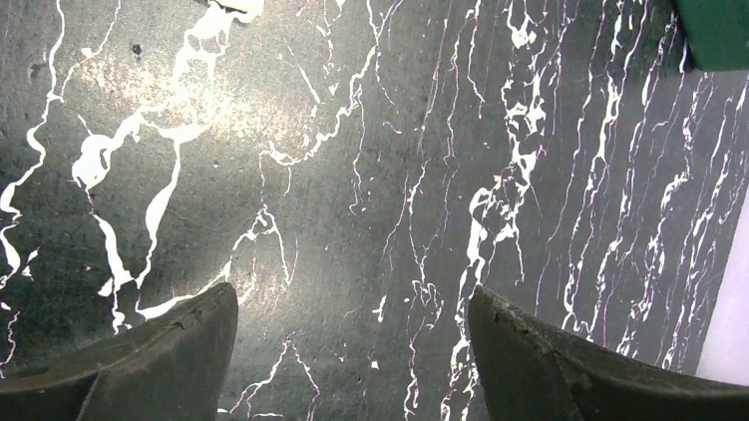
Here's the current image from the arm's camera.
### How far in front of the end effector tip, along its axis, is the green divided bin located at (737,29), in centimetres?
approximately 28.9 centimetres

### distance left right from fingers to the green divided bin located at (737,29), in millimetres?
right by 324 millimetres

